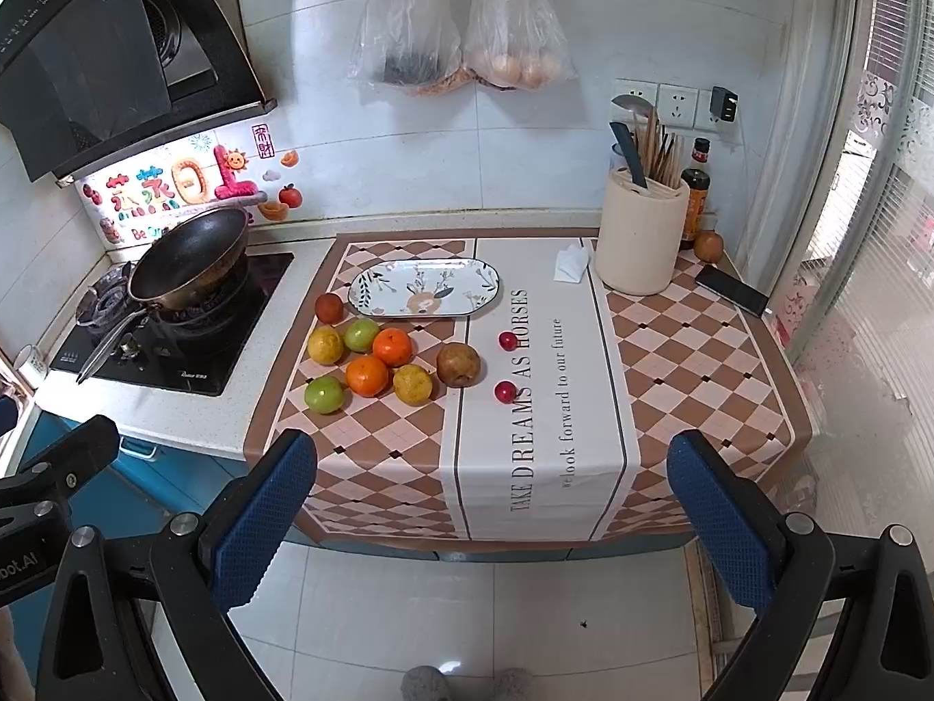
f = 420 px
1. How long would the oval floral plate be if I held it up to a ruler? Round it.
28 centimeters.
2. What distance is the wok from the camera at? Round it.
78 centimeters.
